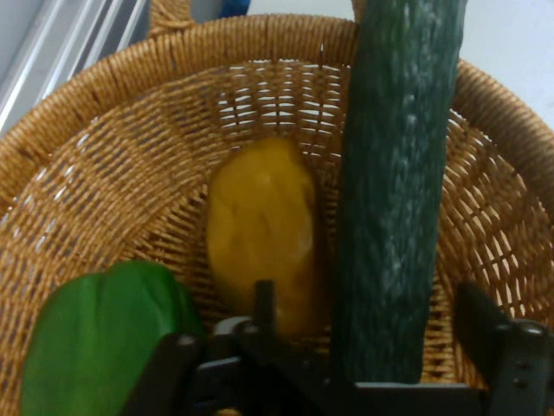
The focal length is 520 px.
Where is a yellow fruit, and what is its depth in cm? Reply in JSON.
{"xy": [260, 229], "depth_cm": 21.9}
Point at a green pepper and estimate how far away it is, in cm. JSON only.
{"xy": [104, 338], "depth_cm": 19.6}
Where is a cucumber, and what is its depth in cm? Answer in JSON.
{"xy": [395, 198], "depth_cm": 17.9}
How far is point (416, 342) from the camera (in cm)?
18.1
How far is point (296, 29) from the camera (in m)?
0.23
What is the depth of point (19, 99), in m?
0.41
